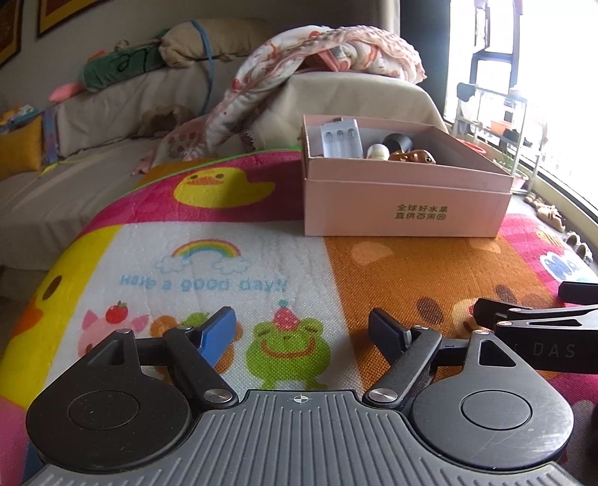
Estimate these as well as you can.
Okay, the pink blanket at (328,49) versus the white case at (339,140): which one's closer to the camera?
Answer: The white case
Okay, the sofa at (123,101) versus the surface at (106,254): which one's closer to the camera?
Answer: The surface at (106,254)
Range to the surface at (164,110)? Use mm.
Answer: 769 mm
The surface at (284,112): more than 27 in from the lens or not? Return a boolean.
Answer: False
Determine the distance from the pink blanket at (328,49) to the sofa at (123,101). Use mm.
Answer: 914 mm
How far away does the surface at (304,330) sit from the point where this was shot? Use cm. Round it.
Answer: 15 cm
